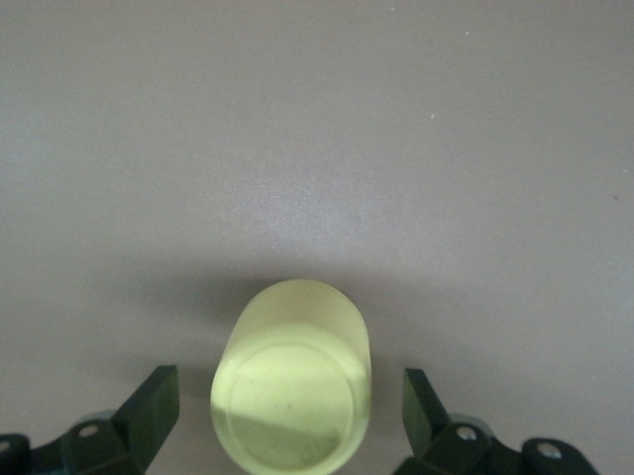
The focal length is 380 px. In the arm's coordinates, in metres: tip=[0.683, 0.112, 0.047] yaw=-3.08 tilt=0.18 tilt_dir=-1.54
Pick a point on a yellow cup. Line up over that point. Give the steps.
Yellow cup: pixel (298, 375)
Where the gripper would land: (294, 378)
Gap right in the image: about 0.004 m
Gap up in the image: about 0.012 m
Image right, in the arm's axes = (cos(yaw), sin(yaw)) = (cos(-3.08), sin(-3.08)) = (-0.998, -0.062)
Image up, in the arm's axes = (-sin(yaw), cos(yaw)) = (0.062, -0.998)
Move = gap right * image right + gap up * image up = 0.004 * (-0.998, -0.062) + 0.012 * (0.062, -0.998) = (-0.003, -0.012) m
Goal = tip + move = (0.683, 0.112) + (-0.003, -0.012) = (0.680, 0.100) m
Length of the move = sqrt((-0.003)^2 + (-0.012)^2) = 0.012 m
Lined up before moving (within 0.02 m)? 0.012 < 0.02, so yes
